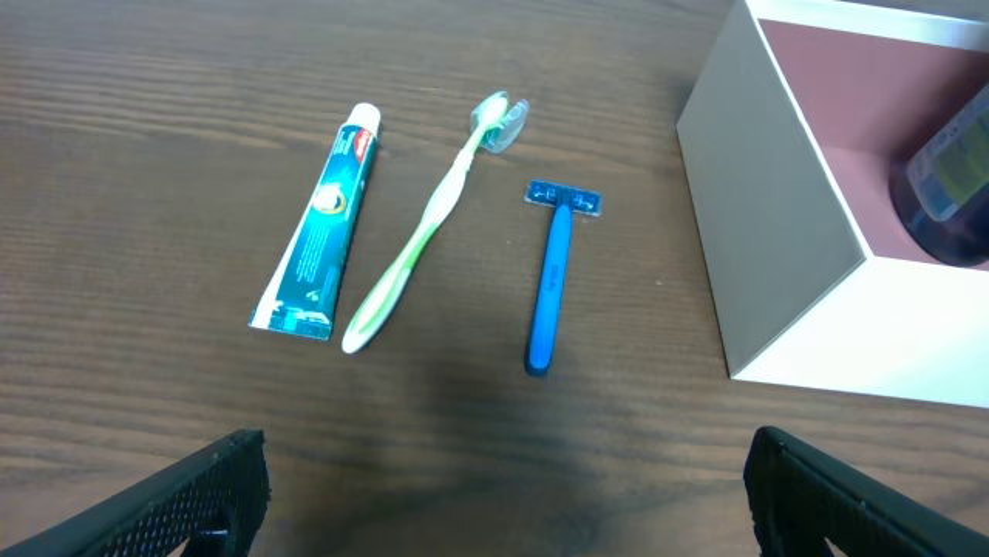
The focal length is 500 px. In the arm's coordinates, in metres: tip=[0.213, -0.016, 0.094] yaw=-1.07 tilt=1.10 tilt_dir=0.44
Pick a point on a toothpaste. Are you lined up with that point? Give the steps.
Toothpaste: at (297, 307)
Going straight down, the gripper lands at: (459, 549)
Gap right in the image ≈ -0.076 m
Gap up in the image ≈ 0.092 m
Image right, in the arm's axes = (cos(yaw), sin(yaw)) = (cos(-1.07), sin(-1.07)) = (0.480, -0.877)
Image up, in the arm's axes = (-sin(yaw), cos(yaw)) = (0.877, 0.480)
Move = gap right * image right + gap up * image up = -0.076 * (0.480, -0.877) + 0.092 * (0.877, 0.480) = (0.044, 0.111) m
Target = tip + move = (0.213, -0.016) + (0.044, 0.111) = (0.257, 0.095) m
Length of the move = sqrt(0.044^2 + 0.111^2) = 0.119 m
Lined up (within 0.02 m)? 0.119 >= 0.02, so no
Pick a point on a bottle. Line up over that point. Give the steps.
Bottle: at (938, 184)
Going straight down, the gripper lands at: (459, 549)
Gap right in the image ≈ 0.263 m
Gap up in the image ≈ 0.184 m
Image right, in the arm's axes = (cos(yaw), sin(yaw)) = (cos(-1.07), sin(-1.07)) = (0.480, -0.877)
Image up, in the arm's axes = (-sin(yaw), cos(yaw)) = (0.877, 0.480)
Move = gap right * image right + gap up * image up = 0.263 * (0.480, -0.877) + 0.184 * (0.877, 0.480) = (0.288, -0.142) m
Target = tip + move = (0.213, -0.016) + (0.288, -0.142) = (0.501, -0.158) m
Length of the move = sqrt(0.288^2 + (-0.142)^2) = 0.321 m
Already lined up (within 0.02 m)? 0.321 >= 0.02, so no
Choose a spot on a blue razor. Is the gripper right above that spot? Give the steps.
Blue razor: at (572, 200)
Going straight down, the gripper lands at: (459, 549)
Gap right in the image ≈ 0.053 m
Gap up in the image ≈ 0.173 m
Image right, in the arm's axes = (cos(yaw), sin(yaw)) = (cos(-1.07), sin(-1.07)) = (0.480, -0.877)
Image up, in the arm's axes = (-sin(yaw), cos(yaw)) = (0.877, 0.480)
Move = gap right * image right + gap up * image up = 0.053 * (0.480, -0.877) + 0.173 * (0.877, 0.480) = (0.177, 0.037) m
Target = tip + move = (0.213, -0.016) + (0.177, 0.037) = (0.390, 0.021) m
Length of the move = sqrt(0.177^2 + 0.037^2) = 0.181 m
Lined up (within 0.02 m)? 0.181 >= 0.02, so no
